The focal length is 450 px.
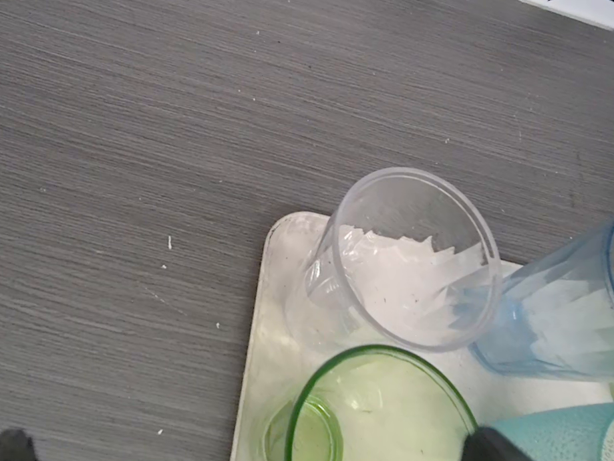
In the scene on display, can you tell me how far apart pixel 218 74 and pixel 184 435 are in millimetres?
270

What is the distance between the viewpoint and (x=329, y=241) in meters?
0.207

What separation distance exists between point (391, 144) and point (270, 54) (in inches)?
5.29

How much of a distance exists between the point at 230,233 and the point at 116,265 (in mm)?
86

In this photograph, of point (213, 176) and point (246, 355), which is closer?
point (246, 355)

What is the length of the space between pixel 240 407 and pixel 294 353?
0.164ft

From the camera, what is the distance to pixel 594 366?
0.272 meters

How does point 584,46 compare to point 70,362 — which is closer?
point 70,362

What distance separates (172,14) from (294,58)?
12.0cm

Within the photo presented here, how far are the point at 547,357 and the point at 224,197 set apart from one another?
0.230 meters

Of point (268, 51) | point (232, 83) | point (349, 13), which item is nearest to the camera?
point (232, 83)

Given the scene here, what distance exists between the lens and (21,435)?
8.9 centimetres

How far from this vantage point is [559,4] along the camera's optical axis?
1.806 ft

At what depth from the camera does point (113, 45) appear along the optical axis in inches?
14.12

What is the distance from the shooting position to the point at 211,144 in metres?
0.356

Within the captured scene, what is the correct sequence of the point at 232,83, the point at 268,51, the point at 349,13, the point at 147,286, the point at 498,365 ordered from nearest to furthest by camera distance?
the point at 147,286 → the point at 498,365 → the point at 232,83 → the point at 268,51 → the point at 349,13

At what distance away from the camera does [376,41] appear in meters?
0.453

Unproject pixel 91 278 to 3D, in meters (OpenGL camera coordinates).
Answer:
(-0.150, -0.031, -0.293)

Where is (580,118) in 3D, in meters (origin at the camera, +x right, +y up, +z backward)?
(0.272, 0.109, -0.499)

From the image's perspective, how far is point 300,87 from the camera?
0.404 metres

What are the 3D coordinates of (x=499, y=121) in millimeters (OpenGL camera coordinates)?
(182, 101, -464)

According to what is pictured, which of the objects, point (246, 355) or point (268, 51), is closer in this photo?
point (246, 355)

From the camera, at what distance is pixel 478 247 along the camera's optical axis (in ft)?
0.758
